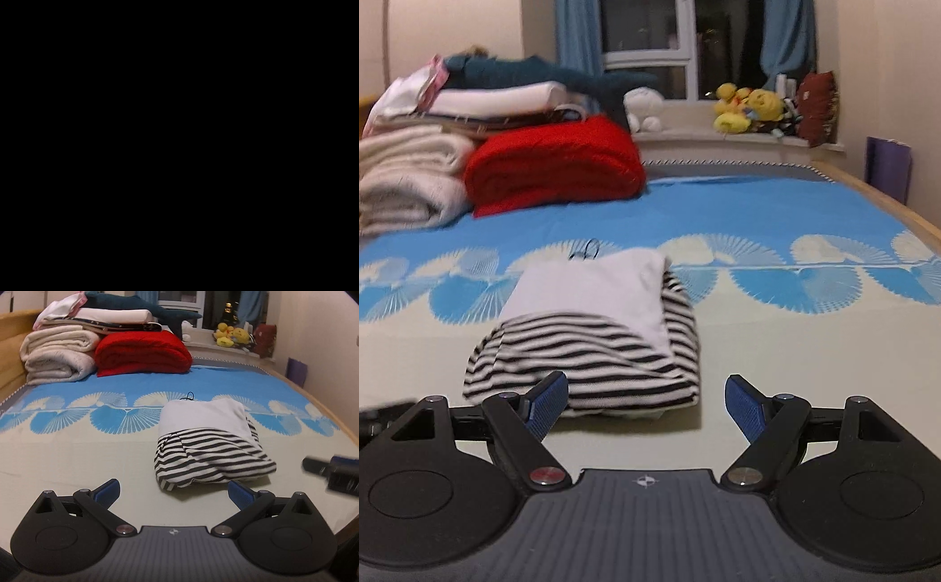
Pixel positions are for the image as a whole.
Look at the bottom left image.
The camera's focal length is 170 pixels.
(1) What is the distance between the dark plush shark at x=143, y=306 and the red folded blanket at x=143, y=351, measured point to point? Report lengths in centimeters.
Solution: around 38.0 centimeters
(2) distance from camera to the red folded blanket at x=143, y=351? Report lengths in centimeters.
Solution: around 82.1 centimeters
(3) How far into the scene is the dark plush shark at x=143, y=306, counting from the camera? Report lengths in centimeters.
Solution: around 81.7 centimeters
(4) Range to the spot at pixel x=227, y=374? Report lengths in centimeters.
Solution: around 105.7 centimeters
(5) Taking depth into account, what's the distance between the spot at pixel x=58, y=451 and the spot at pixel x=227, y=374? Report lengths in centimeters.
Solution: around 108.0 centimeters
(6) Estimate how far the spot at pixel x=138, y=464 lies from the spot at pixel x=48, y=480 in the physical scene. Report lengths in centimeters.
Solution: around 23.9 centimeters
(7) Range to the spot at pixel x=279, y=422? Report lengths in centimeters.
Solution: around 59.4 centimeters
